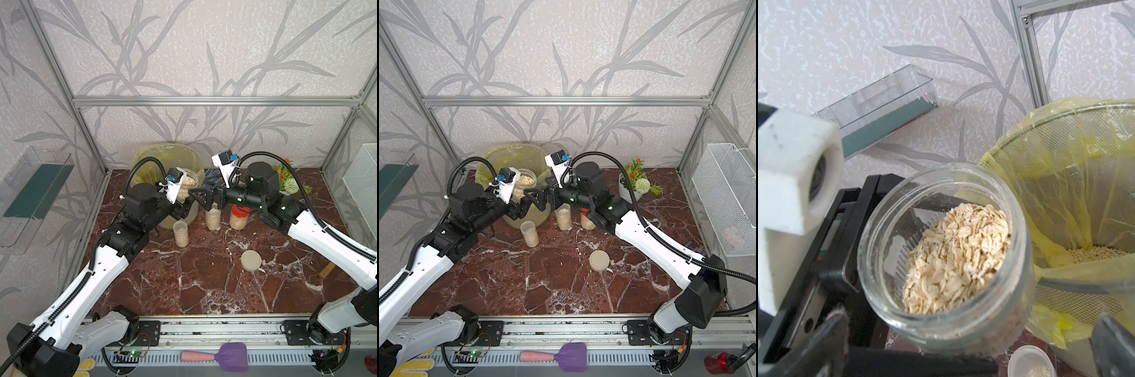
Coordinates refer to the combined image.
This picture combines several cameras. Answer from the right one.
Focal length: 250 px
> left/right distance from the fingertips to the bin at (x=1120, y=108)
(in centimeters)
Right: 19.5 centimeters.
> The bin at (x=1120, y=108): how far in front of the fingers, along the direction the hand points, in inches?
~10.5 inches.
